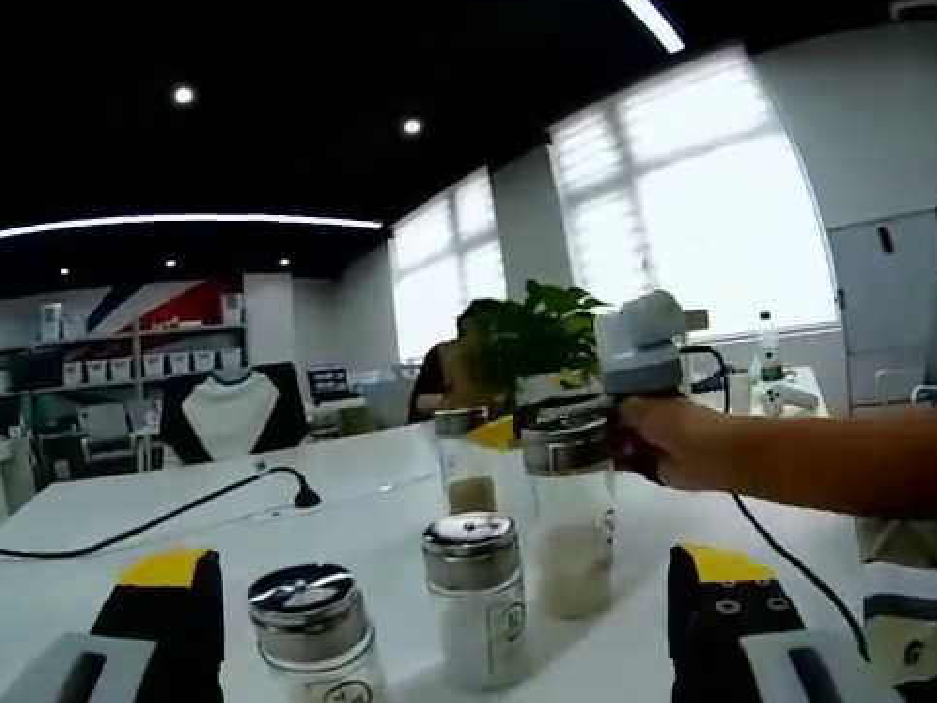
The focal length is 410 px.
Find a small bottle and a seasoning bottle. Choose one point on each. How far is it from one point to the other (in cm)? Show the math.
Small bottle: pixel (463, 459), depth ≈ 39.7 cm
Seasoning bottle: pixel (307, 610), depth ≈ 11.6 cm
Difference in the image plane ≈ 6.2 cm
Depth difference = 39.7 - 11.6 = 28.1 cm
Distance = √(difference in the image plane² + depth difference²) = √(6.2² + 28.1²) = 28.8 cm
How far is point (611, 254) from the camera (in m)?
2.497
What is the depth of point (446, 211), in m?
3.762
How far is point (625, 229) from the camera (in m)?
2.397
